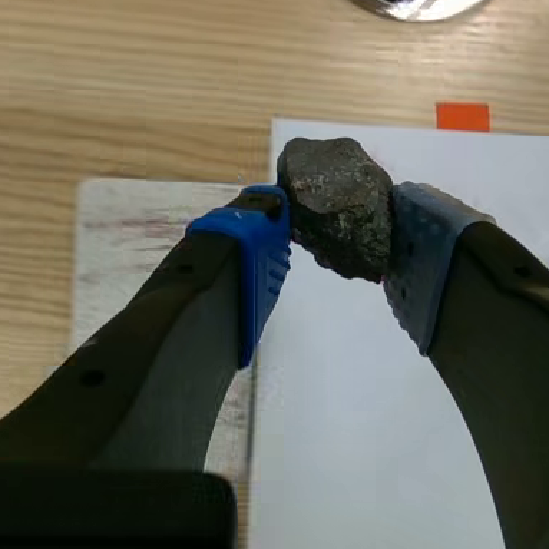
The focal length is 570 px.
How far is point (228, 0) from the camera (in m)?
0.205
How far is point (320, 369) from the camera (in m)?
0.201
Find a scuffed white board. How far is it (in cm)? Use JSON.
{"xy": [364, 459], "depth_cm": 20.0}
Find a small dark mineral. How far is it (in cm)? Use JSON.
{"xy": [339, 191], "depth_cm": 14.2}
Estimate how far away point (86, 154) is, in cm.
20.2
